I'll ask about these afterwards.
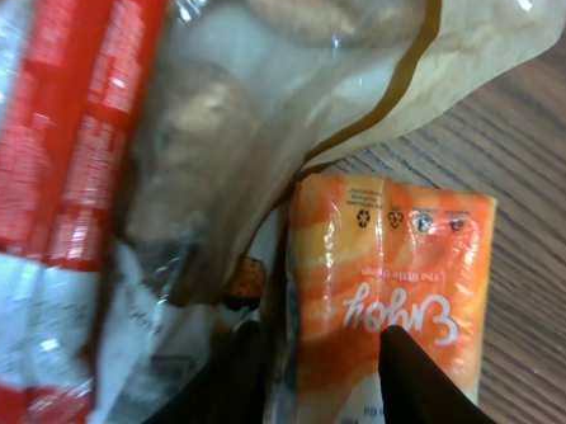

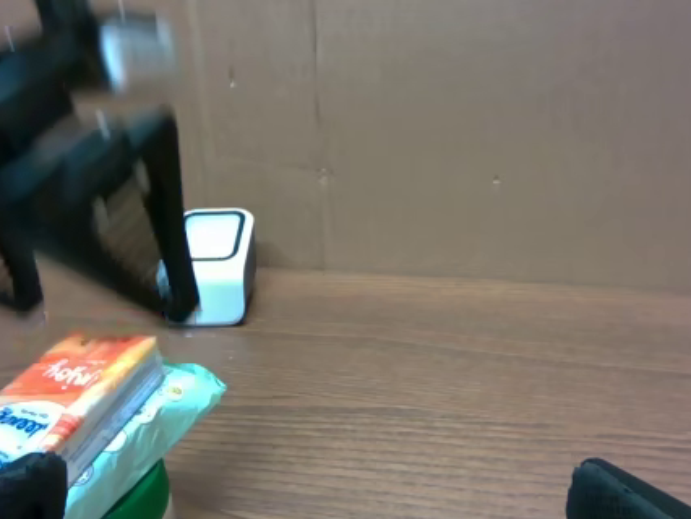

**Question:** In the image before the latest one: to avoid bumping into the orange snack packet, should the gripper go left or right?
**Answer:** left

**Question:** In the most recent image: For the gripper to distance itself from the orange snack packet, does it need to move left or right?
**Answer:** right

